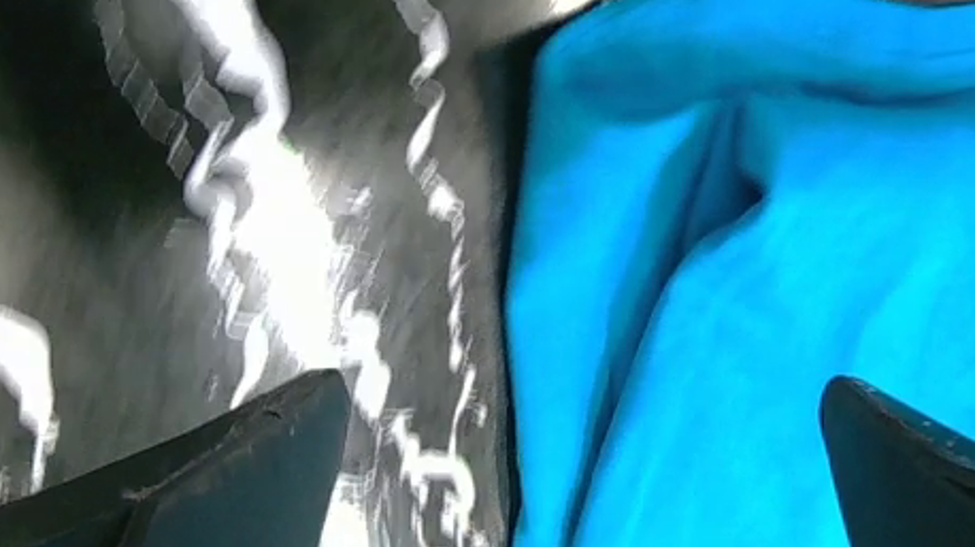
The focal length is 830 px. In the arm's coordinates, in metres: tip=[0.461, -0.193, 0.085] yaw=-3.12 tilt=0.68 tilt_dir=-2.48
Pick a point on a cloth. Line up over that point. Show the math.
Cloth: pixel (797, 181)
Where the gripper would land: (429, 254)
Error right in the picture ≈ 0.086 m
Error up in the picture ≈ 0.013 m
Picture right, in the arm's axes = (cos(yaw), sin(yaw)) = (cos(-3.12), sin(-3.12)) = (-1.000, -0.022)
Picture up, in the arm's axes = (-sin(yaw), cos(yaw)) = (0.022, -1.000)
Move = error right × picture right + error up × picture up = 0.086 × (-1.000, -0.022) + 0.013 × (0.022, -1.000) = (-0.086, -0.015) m
Goal = tip + move = (0.461, -0.193) + (-0.086, -0.015) = (0.375, -0.208) m
Distance to move = √((-0.086)² + (-0.015)²) = 0.087 m
Lined up before moving (within 0.02 m)? 0.087 ≥ 0.02, so no
